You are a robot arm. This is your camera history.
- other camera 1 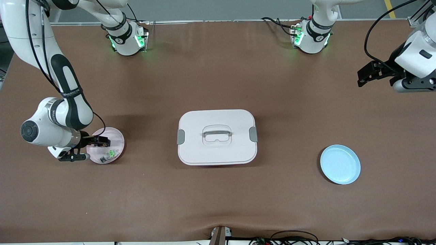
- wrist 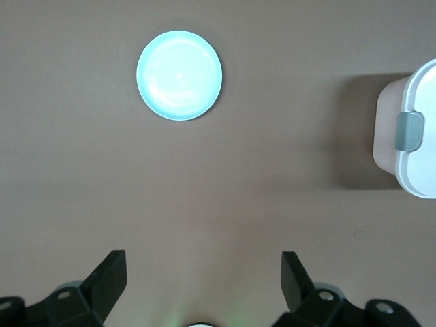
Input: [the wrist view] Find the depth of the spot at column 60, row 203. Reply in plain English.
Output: That's 25.6 inches.
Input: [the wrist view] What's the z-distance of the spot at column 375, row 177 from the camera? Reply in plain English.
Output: Around 24.0 inches.
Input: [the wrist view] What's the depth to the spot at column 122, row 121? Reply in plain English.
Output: It's 23.8 inches away.
